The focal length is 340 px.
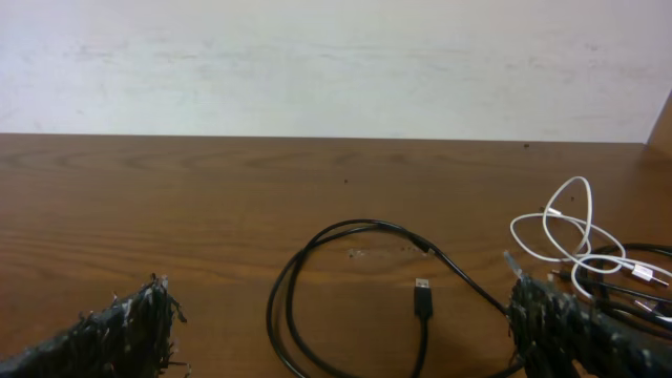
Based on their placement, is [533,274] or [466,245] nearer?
[533,274]

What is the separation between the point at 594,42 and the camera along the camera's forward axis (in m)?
0.535

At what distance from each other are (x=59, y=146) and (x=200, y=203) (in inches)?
13.24

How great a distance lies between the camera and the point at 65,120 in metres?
0.598

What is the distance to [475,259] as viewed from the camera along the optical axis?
35.0 centimetres

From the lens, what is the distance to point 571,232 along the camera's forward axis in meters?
0.388

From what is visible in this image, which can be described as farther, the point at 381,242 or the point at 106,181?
the point at 106,181

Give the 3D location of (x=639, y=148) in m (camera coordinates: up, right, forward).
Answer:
(0.069, 0.544, 0.598)

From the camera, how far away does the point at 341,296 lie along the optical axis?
30.8 centimetres

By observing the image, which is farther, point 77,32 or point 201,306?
point 77,32

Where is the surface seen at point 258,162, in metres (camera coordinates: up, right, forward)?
(0.039, -0.115, 0.530)

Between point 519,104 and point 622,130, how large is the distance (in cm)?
20.1

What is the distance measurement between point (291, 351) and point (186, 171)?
338 millimetres

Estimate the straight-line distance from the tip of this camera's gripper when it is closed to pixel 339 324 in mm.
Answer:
204

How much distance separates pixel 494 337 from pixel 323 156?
357 millimetres

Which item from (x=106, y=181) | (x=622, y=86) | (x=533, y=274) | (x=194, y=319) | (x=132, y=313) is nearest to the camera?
(x=132, y=313)

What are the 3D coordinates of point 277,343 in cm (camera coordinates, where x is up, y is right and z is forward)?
(-12.2, -4.3, 26.5)

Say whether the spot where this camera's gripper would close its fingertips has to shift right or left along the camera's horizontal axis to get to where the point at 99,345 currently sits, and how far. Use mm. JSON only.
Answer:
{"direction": "left", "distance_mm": 48}

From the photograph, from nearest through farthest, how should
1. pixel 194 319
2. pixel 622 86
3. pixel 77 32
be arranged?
pixel 194 319 < pixel 77 32 < pixel 622 86

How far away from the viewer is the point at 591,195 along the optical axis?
0.460 metres

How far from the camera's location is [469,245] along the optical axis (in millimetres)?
369

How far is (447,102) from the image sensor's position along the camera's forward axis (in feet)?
1.919

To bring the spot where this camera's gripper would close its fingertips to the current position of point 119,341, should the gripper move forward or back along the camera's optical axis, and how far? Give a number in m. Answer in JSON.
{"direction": "back", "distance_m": 0.020}

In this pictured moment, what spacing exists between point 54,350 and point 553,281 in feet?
1.222

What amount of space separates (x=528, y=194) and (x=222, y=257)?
15.78 inches

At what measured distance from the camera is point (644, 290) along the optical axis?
0.311m

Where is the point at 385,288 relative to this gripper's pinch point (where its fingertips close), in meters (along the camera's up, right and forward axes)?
(-0.059, 0.049, 0.223)
